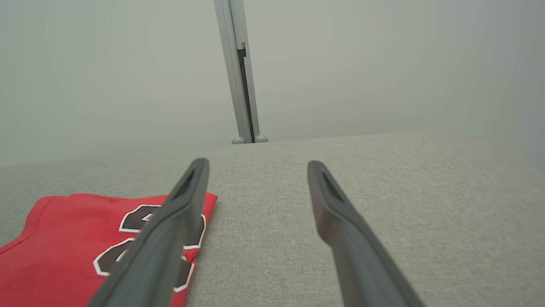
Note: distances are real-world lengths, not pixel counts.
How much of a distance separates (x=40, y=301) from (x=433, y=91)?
0.80m

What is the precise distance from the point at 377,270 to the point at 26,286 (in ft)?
0.84

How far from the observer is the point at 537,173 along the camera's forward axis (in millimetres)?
302

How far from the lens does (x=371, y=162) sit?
0.34 m

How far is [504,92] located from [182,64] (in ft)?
2.71

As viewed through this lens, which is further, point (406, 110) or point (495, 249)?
point (406, 110)

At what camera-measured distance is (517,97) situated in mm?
641

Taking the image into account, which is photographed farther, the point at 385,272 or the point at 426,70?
the point at 426,70

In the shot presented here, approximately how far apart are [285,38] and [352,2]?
166mm

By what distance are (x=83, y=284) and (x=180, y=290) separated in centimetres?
7.3

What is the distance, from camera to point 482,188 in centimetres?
28.3

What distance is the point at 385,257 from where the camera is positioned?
68 mm

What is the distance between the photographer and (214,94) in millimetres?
685

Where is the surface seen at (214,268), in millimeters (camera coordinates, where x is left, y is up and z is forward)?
(51, -100, 216)

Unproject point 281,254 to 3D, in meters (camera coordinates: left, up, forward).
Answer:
(-0.008, -0.089, 0.224)

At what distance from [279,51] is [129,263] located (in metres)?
0.63

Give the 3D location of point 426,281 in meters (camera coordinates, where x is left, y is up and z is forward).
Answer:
(-0.118, -0.098, 0.195)

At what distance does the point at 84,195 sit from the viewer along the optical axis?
0.947 feet

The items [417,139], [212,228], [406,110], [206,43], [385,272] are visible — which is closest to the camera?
[385,272]

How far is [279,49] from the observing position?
2.042 ft

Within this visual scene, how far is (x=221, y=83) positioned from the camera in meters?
0.67

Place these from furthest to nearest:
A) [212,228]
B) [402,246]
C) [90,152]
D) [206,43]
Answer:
1. [90,152]
2. [206,43]
3. [212,228]
4. [402,246]
